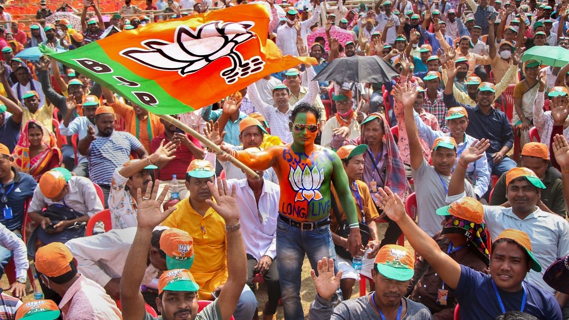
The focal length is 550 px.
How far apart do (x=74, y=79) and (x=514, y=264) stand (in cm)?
855

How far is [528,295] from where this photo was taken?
357 cm

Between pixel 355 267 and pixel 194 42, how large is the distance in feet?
8.37

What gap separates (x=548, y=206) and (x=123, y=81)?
442 cm

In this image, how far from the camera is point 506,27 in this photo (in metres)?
13.2

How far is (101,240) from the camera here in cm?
491

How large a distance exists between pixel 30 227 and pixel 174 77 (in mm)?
3043

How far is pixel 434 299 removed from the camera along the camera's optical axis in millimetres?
4070

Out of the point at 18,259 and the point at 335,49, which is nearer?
the point at 18,259

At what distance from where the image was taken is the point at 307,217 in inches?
180

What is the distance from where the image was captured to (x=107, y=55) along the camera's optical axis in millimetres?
4301

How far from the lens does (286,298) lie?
465 cm

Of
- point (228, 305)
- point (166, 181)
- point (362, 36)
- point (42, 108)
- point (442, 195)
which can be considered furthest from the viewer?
point (362, 36)

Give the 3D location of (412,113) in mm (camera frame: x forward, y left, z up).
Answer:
(5367, -1241, 455)

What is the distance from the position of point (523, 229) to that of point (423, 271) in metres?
1.01

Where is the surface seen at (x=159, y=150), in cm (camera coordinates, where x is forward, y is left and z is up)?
(550, 124, 9)

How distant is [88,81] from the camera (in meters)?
11.6

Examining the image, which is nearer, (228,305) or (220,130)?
(228,305)

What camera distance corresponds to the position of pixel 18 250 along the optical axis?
560 cm

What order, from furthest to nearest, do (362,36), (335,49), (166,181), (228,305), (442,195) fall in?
(362,36), (335,49), (166,181), (442,195), (228,305)

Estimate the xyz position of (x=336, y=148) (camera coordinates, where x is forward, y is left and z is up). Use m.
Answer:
(7.30, -0.69, 0.15)

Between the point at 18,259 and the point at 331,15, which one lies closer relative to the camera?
the point at 18,259

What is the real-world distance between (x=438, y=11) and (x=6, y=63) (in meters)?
11.4
